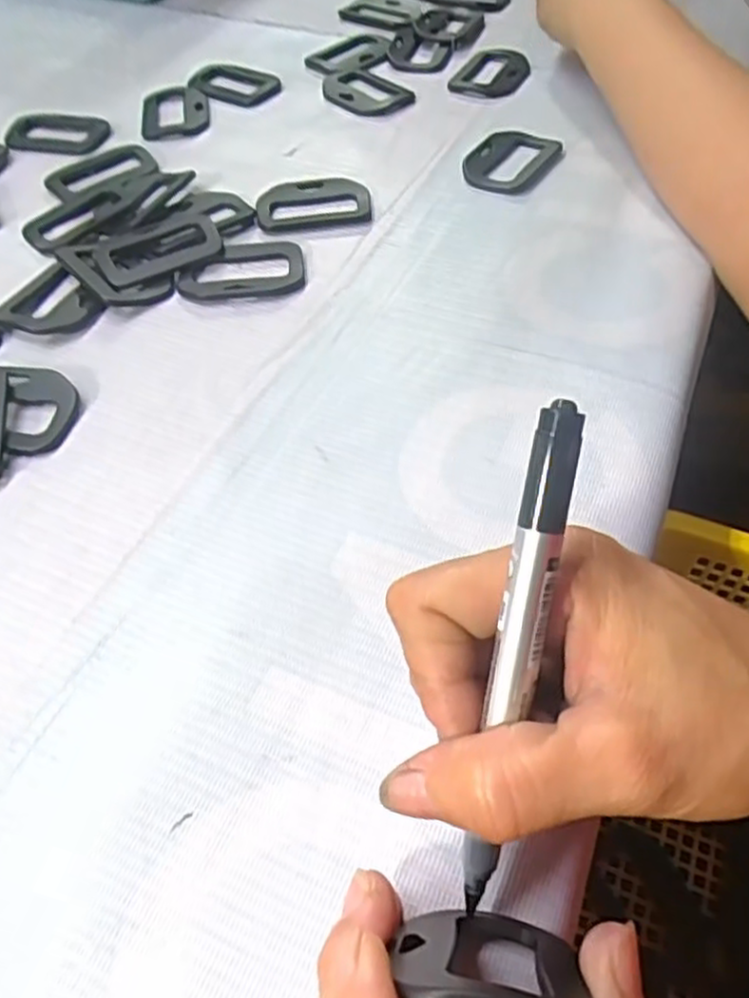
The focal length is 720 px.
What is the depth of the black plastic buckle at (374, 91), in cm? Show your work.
Edges: (322, 79), (413, 103)
True size ≈ 6.1 cm
Apparent size = √((413 - 322)² + (103 - 79)²) = 94 px
Distance = focal length · true size / apparent size = 720 · 6.1 / 94 = 46.7 cm
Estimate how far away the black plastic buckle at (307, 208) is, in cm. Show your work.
Edges: (255, 211), (370, 199)
True size ≈ 6.2 cm
Apparent size = √((370 - 255)² + (211 - 199)²) = 116 px
Distance = focal length · true size / apparent size = 720 · 6.2 / 116 = 38.5 cm
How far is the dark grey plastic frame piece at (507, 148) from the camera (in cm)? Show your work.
Edges: (464, 158), (562, 158)
True size ≈ 5.5 cm
Apparent size = 562 - 464 = 98 px
Distance = focal length · true size / apparent size = 720 · 5.5 / 98 = 40.4 cm
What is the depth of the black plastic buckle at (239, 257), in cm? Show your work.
Edges: (179, 276), (305, 267)
True size ≈ 6.2 cm
Apparent size = √((305 - 179)² + (276 - 267)²) = 126 px
Distance = focal length · true size / apparent size = 720 · 6.2 / 126 = 35.4 cm
